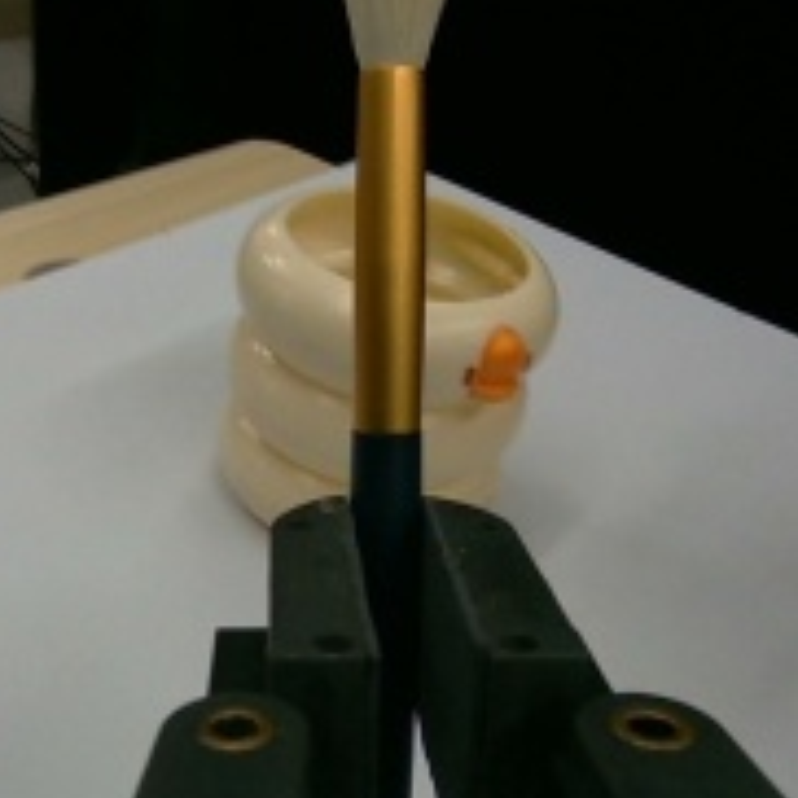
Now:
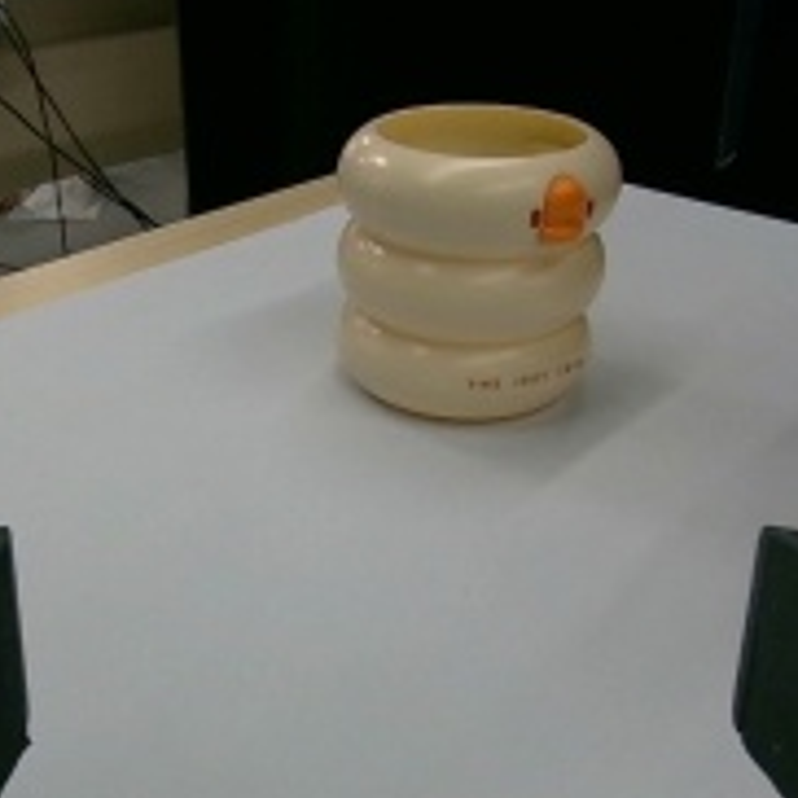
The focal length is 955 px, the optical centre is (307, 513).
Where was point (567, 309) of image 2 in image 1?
[483, 456]
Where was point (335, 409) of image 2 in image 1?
[213, 529]
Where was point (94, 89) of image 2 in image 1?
out of view
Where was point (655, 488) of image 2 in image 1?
hidden
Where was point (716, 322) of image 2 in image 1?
[616, 418]
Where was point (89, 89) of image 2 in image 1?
out of view
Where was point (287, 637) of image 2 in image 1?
out of view
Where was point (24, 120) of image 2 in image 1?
out of view
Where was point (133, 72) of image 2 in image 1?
out of view
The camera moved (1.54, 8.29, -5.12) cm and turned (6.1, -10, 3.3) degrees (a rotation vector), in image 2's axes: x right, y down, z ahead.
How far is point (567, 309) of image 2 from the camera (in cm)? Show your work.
In image 1: (483, 456)
Lens distortion: small
With the camera's turn undone = (483, 456) rotated by (-6.1, 10, -3.3) degrees = (662, 542)
Parallax in y = 542 - 309 = 233 px
Pixels from centre = 542 - 513 = 29 px
Depth = (focal length * move down - pixels from centre * move ahead) / parallax = (955 * 8.29 - 29 * (-5.12)) / 233 = (7916.95 - (-148.48)) / 233 = 8065.43 / 233 = 34.6 cm
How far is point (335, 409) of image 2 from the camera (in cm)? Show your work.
In image 1: (213, 529)
Lens distortion: small
With the camera's turn undone = (213, 529) rotated by (-6.1, 10, -3.3) degrees = (384, 632)
Parallax in y = 632 - 409 = 223 px
Pixels from centre = 632 - 513 = 119 px
Depth = (focal length * move down - pixels from centre * move ahead) / parallax = (955 * 8.29 - 119 * (-5.12)) / 223 = (7916.95 - (-609.28)) / 223 = 8526.23 / 223 = 38.2 cm
